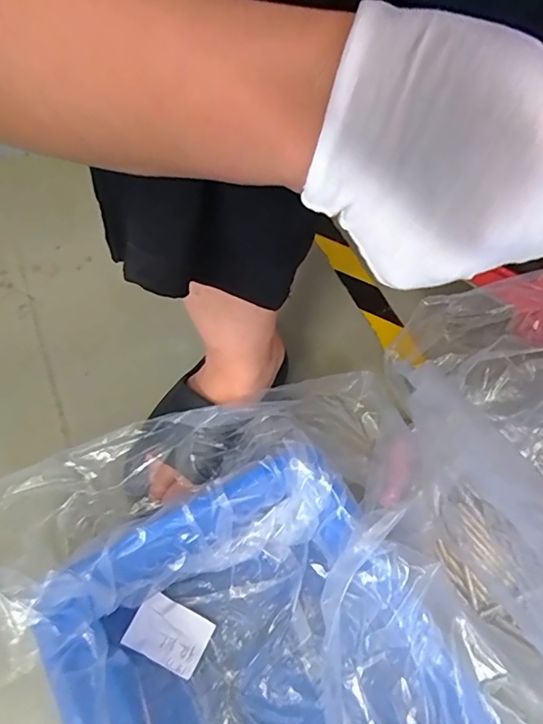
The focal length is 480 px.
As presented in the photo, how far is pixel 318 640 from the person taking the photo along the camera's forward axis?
442 millimetres

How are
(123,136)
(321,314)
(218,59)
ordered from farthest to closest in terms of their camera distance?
1. (321,314)
2. (123,136)
3. (218,59)

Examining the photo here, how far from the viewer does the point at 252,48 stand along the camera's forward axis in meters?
0.177

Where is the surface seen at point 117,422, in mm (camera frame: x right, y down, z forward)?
(-194, 77, 595)

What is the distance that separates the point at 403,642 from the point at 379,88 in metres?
0.351

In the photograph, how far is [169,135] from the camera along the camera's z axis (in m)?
0.196

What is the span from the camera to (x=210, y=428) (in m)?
0.447

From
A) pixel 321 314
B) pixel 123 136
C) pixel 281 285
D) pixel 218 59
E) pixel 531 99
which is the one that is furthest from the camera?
pixel 321 314

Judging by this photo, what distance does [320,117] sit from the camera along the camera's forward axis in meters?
0.177

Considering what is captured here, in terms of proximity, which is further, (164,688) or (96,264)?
(96,264)

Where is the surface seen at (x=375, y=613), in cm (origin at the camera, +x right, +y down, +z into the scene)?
(7.8, 19.0, 34.9)

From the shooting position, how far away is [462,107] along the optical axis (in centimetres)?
15.8

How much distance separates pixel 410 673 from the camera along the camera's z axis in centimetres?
32.9

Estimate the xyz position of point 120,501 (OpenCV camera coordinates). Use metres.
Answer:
(-0.142, 0.131, 0.436)

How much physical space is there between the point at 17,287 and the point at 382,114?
0.619 meters

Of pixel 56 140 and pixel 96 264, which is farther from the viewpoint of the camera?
pixel 96 264

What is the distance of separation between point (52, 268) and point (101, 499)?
14.73 inches

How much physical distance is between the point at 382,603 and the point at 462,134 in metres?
0.319

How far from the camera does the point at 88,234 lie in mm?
702

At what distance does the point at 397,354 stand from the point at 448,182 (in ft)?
0.806

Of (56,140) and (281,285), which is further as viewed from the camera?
(281,285)

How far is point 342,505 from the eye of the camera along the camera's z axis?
1.279 ft

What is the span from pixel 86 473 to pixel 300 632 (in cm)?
25.5
